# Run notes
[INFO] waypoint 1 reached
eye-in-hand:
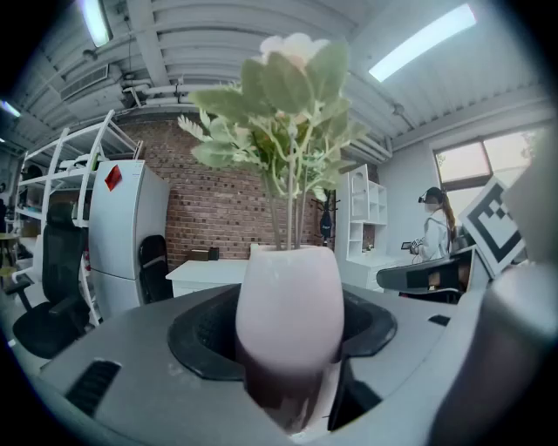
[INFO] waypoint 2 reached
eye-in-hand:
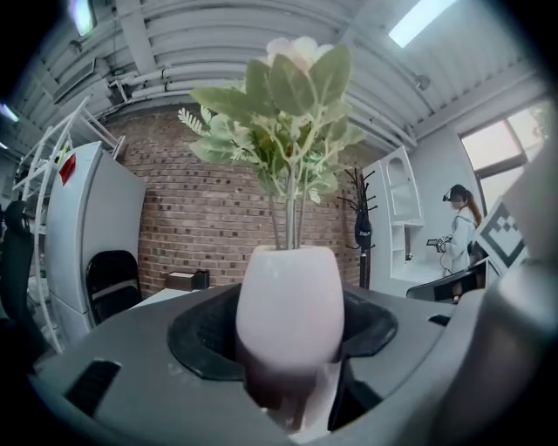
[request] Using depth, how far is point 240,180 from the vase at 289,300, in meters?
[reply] 1.094 metres.
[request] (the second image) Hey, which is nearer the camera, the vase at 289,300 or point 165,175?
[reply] The vase at 289,300.
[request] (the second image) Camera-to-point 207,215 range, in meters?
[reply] 0.928 metres.
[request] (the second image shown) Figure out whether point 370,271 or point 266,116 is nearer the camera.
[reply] Point 266,116.
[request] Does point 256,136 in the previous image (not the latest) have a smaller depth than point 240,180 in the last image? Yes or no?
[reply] Yes.
